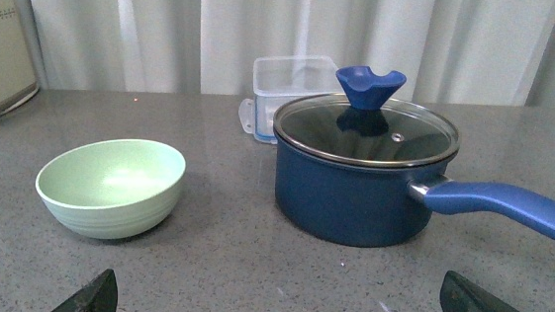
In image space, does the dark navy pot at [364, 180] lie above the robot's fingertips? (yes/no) Yes.
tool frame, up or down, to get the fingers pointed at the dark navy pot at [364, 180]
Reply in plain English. It's down in the gripper's frame.
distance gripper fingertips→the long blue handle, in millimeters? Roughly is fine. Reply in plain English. About 226 mm from the long blue handle.
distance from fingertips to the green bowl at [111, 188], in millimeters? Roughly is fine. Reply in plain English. It measures 350 mm.
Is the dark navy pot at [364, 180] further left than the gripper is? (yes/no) no
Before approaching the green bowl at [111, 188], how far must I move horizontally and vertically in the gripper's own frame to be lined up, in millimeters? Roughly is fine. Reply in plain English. It's 145 mm left and 136 mm down.
